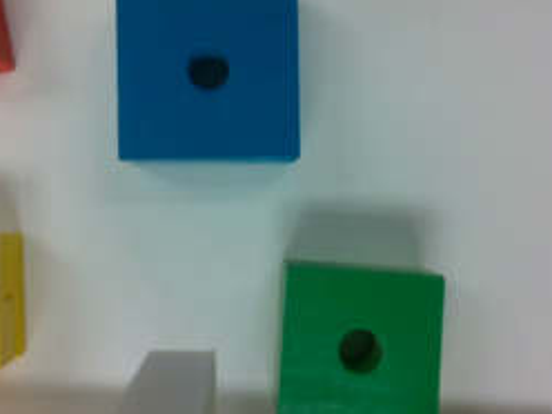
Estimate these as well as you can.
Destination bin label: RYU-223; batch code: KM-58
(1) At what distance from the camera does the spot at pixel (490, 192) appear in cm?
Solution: The spot at pixel (490, 192) appears at a camera distance of 29.0 centimetres.
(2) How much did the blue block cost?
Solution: I can't tell its price from a photo.
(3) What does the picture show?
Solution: Several coloured blocks, two of them with round holes, sit on a white surface, with a grey shape at the bottom edge.
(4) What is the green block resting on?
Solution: A white surface.
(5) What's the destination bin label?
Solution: RYU-223
